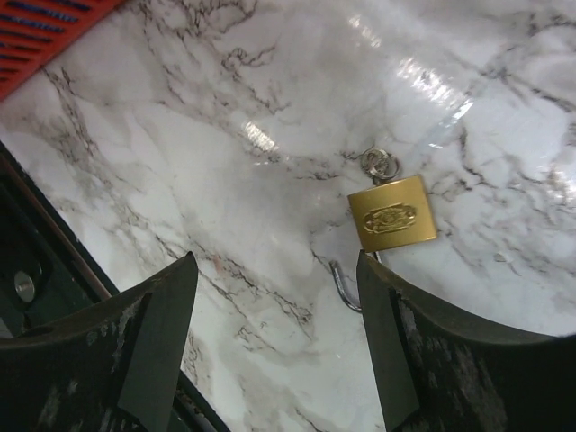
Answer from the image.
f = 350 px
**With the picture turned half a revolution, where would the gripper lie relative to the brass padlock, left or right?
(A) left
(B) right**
(B)

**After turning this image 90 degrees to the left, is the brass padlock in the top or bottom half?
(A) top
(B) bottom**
(A)

